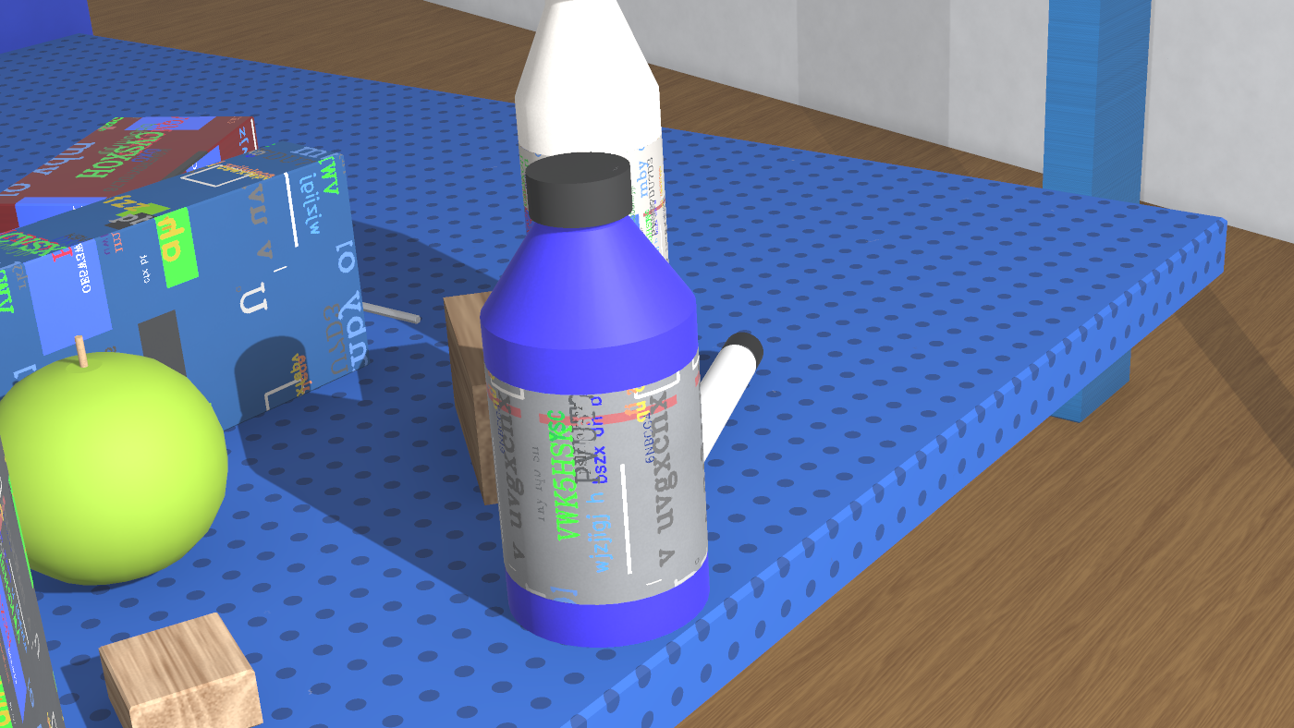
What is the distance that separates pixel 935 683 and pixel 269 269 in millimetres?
1406

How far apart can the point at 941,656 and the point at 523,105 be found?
146.6 centimetres

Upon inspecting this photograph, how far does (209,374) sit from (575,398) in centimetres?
22.8

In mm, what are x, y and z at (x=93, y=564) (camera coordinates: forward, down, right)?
(559, 63, -173)

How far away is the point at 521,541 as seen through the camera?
0.534 m

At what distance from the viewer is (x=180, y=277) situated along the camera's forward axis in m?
0.659

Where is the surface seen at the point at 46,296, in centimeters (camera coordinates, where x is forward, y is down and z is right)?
(61.7, -2.3, -20.7)

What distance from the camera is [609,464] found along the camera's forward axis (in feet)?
1.681

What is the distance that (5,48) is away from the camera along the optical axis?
4.311 feet

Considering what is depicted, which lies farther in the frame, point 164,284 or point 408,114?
point 408,114

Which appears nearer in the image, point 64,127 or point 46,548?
point 46,548

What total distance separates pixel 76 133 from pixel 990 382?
64.9 centimetres

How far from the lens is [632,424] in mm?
510

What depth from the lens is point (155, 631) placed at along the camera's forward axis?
0.524 meters

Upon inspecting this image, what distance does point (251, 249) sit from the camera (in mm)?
682

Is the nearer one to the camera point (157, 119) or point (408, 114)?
point (157, 119)

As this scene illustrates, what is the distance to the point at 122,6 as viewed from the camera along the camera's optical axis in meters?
5.553
